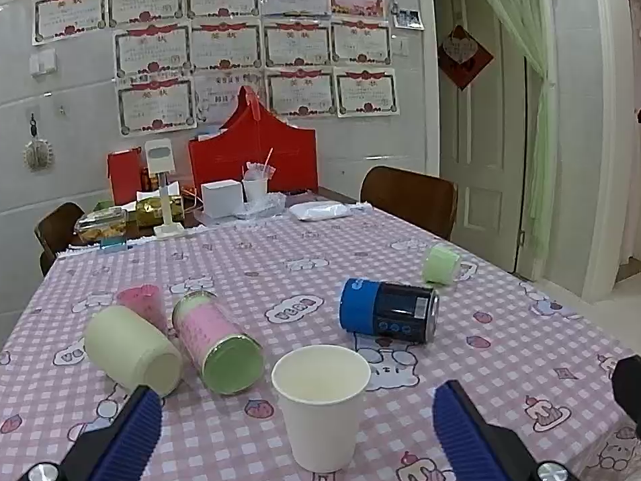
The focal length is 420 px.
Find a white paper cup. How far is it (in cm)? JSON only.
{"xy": [322, 408], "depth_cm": 27.2}
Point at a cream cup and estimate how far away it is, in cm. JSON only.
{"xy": [132, 350], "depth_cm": 38.5}
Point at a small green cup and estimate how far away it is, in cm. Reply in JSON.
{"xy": [441, 263], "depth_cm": 60.4}
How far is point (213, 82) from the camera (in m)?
1.35
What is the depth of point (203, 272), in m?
0.75
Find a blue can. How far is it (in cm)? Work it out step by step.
Pixel: (390, 310)
Opposite edges: (339, 306), (435, 316)
Size in the image = sqrt((435 - 339)^2 + (316 - 306)^2) = 97 px
Physical size: about 11.4 cm
Depth = focal length * physical size / size in the image = 420 * 11.4 / 97 = 49.4 cm
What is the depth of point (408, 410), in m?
0.38
